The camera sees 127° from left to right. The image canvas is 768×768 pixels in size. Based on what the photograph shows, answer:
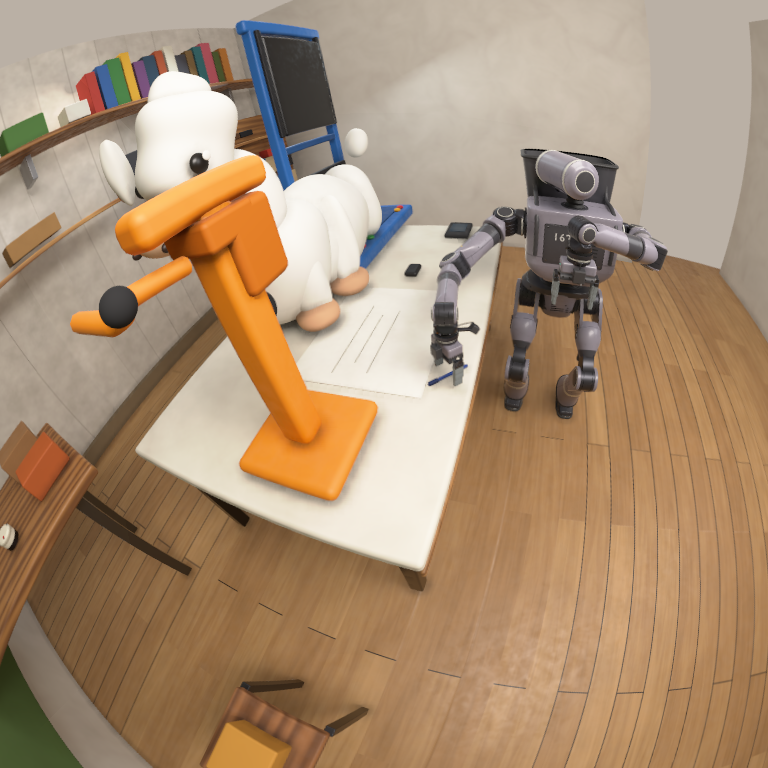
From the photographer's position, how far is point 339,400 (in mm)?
983

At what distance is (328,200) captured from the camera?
4.073 feet

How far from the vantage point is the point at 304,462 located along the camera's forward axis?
84.8cm

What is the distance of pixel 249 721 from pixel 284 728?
107 millimetres

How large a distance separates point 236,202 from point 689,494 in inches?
83.11

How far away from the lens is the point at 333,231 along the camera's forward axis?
1.287 meters

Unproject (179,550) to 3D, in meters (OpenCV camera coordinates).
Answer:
(-1.088, 0.886, 1.467)

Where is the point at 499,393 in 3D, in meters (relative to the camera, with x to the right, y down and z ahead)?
(0.660, 0.054, 1.898)

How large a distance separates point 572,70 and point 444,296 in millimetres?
2907

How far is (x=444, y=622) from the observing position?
111.7cm

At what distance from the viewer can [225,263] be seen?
1.708 ft

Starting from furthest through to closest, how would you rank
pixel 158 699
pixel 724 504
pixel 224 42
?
pixel 224 42 > pixel 724 504 > pixel 158 699

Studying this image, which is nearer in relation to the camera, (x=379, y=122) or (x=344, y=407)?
(x=344, y=407)

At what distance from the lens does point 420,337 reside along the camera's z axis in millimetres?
1199

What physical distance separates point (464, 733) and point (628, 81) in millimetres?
4284

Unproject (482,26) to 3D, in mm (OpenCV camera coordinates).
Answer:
(830, -3014, 1697)

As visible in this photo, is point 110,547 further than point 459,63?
No

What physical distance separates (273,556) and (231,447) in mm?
748

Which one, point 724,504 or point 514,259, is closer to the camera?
point 724,504

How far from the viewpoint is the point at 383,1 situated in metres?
1.702

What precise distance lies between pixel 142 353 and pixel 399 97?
128.01 inches

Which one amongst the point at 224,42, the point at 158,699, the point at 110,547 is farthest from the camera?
the point at 224,42

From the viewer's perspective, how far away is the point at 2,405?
49.65 inches
